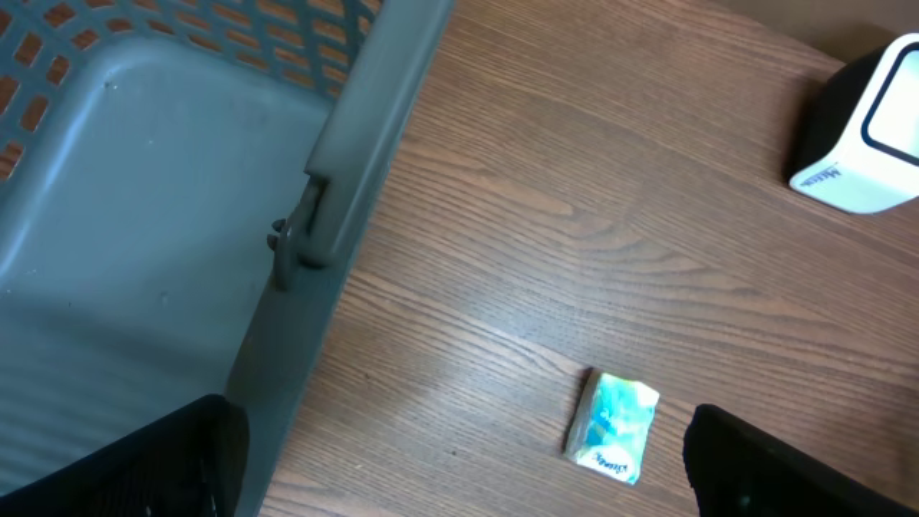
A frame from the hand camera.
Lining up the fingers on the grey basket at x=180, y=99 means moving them 23.0cm to the left and 2.4cm up.
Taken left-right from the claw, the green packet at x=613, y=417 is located 11.6cm to the right.
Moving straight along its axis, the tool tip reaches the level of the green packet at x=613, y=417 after 19.3cm.
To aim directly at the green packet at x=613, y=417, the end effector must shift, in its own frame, down.
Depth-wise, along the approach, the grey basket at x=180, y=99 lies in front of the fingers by 32.6cm.
